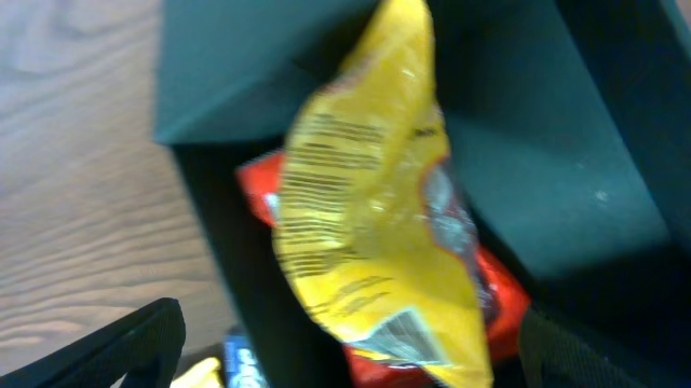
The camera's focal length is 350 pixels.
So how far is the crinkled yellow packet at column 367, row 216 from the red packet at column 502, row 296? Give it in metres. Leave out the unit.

0.088

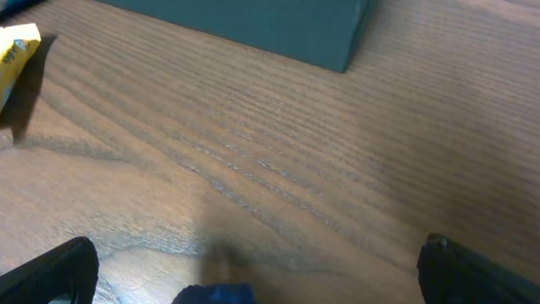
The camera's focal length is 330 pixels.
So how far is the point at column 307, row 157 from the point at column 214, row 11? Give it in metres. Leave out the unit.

0.097

